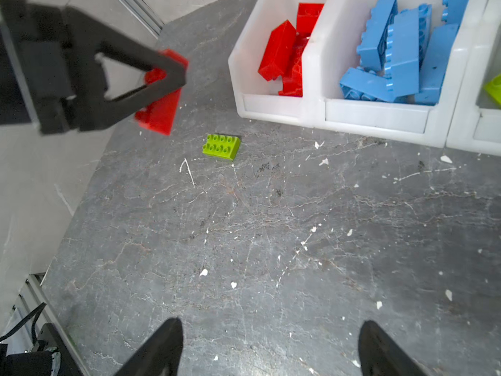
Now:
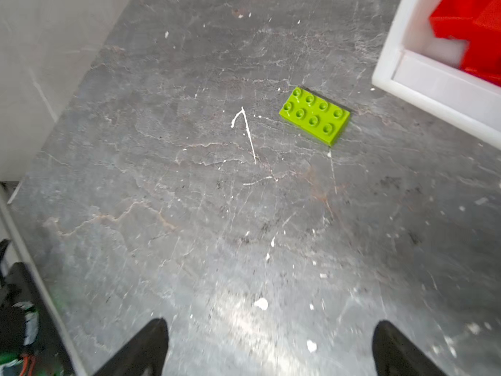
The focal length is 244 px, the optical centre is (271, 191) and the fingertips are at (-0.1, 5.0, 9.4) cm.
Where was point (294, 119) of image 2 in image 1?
[210, 152]
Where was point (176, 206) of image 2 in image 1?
[151, 234]
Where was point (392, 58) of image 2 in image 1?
[240, 100]
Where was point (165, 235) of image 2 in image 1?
[145, 257]
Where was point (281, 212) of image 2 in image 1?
[210, 210]
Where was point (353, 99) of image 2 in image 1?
[242, 130]
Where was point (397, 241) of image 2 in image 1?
[271, 198]
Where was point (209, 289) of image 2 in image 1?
[173, 279]
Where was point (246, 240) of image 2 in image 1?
[192, 236]
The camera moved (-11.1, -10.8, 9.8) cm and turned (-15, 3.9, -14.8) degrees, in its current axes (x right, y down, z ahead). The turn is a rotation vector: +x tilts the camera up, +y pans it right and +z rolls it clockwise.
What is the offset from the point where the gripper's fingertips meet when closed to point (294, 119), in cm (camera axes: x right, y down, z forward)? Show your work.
Match in image 1: (210, 152)
Lens distortion: small
With the camera's turn undone = (210, 152) rotated by (15, -3.9, 14.8) degrees = (208, 62)
Disparity in x = 208 - 294 = -86 px
Pixels from centre = 208 - 271 = -63 px
Depth = (focal length * move right - pixels from centre * move ahead) / disparity = (244 * (-11.1) - (-63) * 9.8) / (-86) = (-2708.4 - (-617.4)) / (-86) = -2091 / (-86) = 24.3 cm
Right of the camera ~ 2.3 cm
Down from the camera ~ -6.7 cm
From the fingertips = (right, down, depth) - fingertips = (2.3, -6.7, 24.3) - (-0.1, 5.0, 9.4) = (2.4, -11.7, 14.9) cm
If I closed now, would that point be between the fingertips? no
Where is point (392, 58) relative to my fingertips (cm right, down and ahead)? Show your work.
Match in image 1: (240, 100)
Lens distortion: small
With the camera's turn undone = (240, 100) rotated by (15, -3.9, 14.8) degrees = (254, 8)
Disparity in x = 254 - 392 = -138 px
Pixels from centre = 254 - 271 = -17 px
Depth = (focal length * move right - pixels from centre * move ahead) / disparity = (244 * (-11.1) - (-17) * 9.8) / (-138) = (-2708.4 - (-166.6)) / (-138) = -2541.8 / (-138) = 18.4 cm
Right of the camera ~ 9.2 cm
Down from the camera ~ -9.5 cm
From the fingertips = (right, down, depth) - fingertips = (9.2, -9.5, 18.4) - (-0.1, 5.0, 9.4) = (9.3, -14.5, 9.0) cm
If I closed now, would that point be between the fingertips? no
